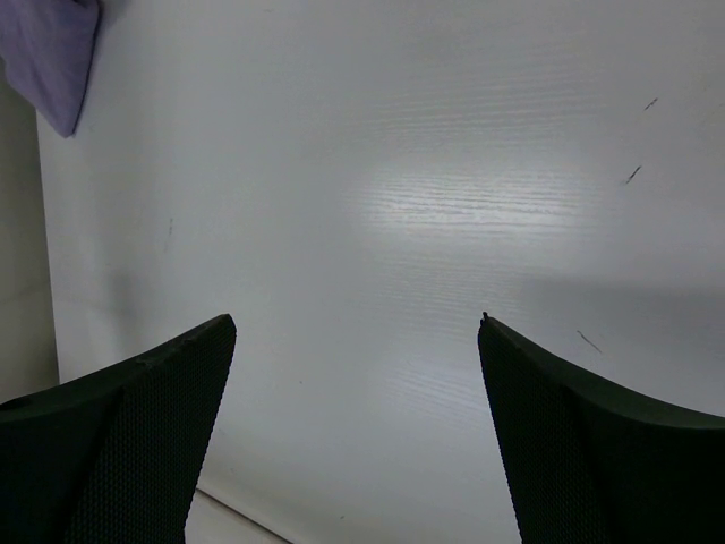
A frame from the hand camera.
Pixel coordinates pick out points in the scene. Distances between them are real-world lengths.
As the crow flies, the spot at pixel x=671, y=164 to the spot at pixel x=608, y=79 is 2.2 inches.
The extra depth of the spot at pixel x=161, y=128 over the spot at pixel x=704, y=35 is 9.9 inches.
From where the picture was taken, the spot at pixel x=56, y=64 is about 20.4 inches away.
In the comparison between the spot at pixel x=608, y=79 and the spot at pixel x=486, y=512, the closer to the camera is the spot at pixel x=608, y=79.
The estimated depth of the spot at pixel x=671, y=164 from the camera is 9.0 inches.
